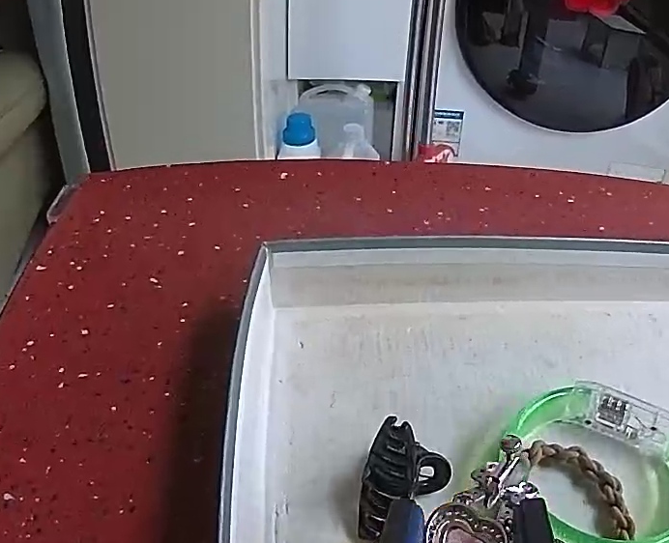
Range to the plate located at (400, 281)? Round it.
no plate in this image
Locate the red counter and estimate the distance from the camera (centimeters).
(77, 381), 25 cm
